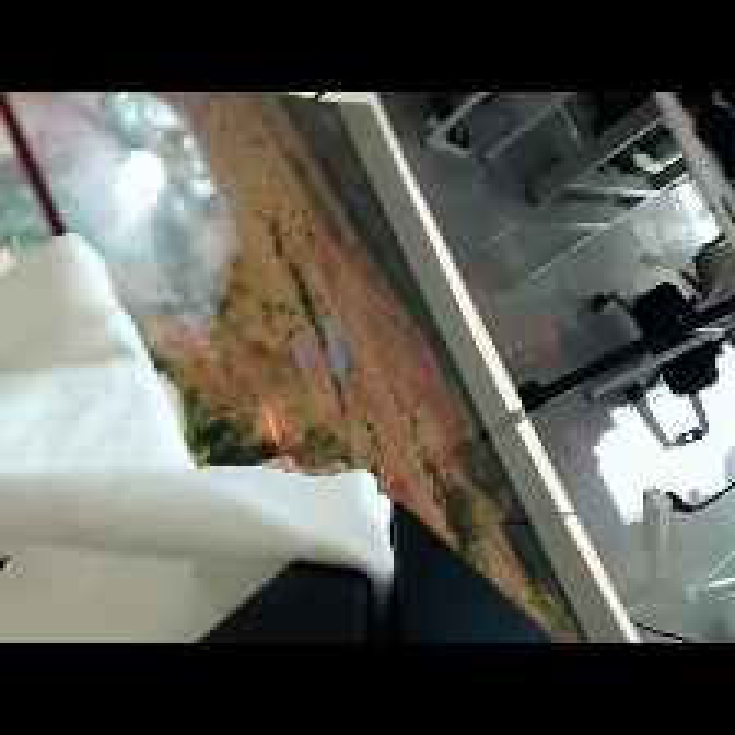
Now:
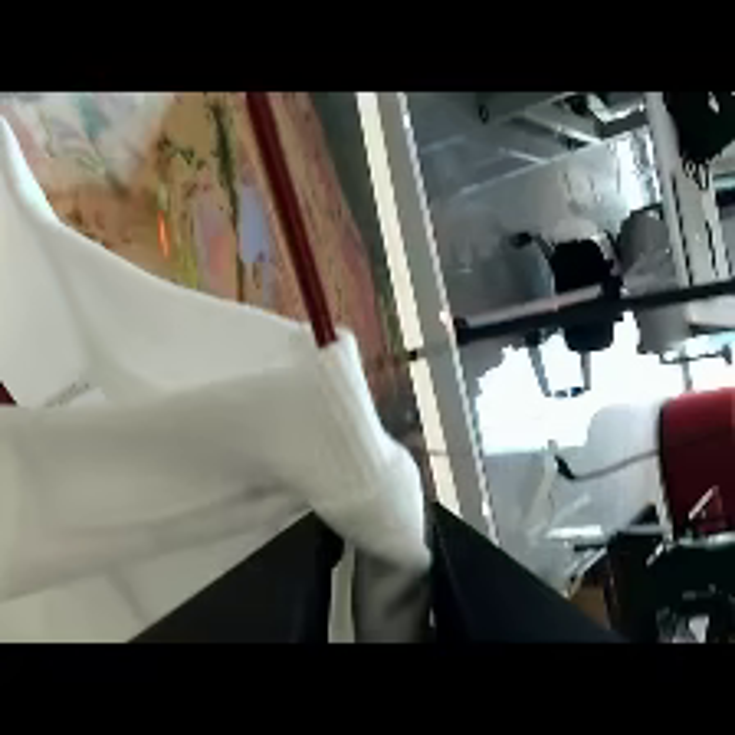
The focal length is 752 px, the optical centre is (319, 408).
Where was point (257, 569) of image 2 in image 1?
on the gripper
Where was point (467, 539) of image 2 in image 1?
on the gripper
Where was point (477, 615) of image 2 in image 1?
on the gripper
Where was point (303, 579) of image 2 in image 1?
on the gripper
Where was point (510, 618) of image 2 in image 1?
on the gripper
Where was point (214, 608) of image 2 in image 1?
on the gripper
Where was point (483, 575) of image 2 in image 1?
on the gripper
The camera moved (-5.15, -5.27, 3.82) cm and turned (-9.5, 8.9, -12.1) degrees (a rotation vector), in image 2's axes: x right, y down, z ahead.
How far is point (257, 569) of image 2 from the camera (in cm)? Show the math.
In image 1: it moves with the camera, so can't triangulate
Estimated depth ≈ 12.6 cm
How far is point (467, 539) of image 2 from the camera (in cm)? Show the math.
In image 1: it moves with the camera, so can't triangulate
Estimated depth ≈ 14.2 cm
